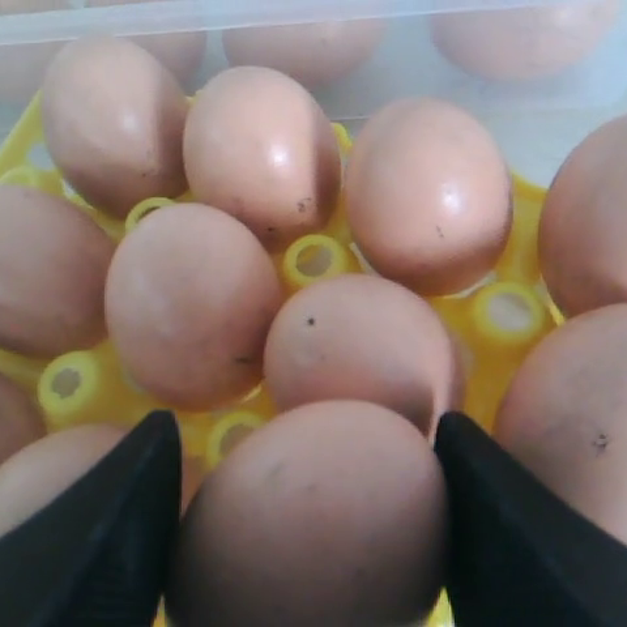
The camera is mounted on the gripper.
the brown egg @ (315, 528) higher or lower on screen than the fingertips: lower
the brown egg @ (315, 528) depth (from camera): 85mm
